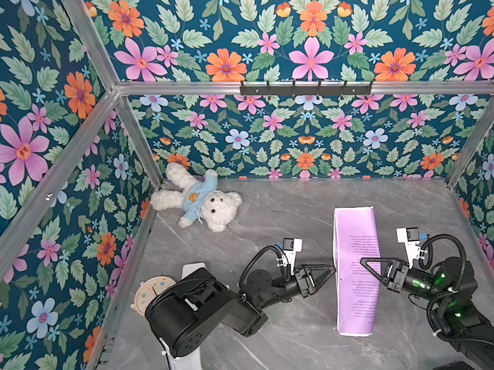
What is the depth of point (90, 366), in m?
0.85
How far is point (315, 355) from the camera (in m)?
0.82
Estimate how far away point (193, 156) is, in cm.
116.3
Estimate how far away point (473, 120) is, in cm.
105.5
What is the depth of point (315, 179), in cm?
125.9
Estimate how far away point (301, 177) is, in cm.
125.7
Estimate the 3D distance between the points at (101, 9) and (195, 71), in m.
0.26
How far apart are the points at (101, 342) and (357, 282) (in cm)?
75.4
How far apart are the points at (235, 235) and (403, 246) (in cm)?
58.2
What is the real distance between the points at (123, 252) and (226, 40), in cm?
76.3
